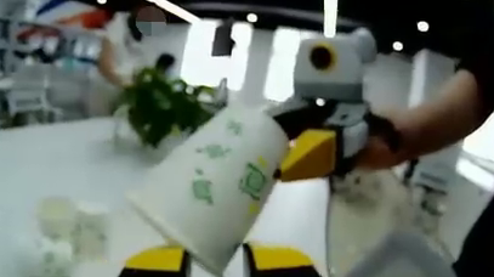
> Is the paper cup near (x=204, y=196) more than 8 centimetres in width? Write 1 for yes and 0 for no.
0
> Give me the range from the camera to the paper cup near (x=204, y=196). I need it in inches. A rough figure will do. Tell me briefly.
In this image, the depth of the paper cup near (x=204, y=196) is roughly 4 inches.
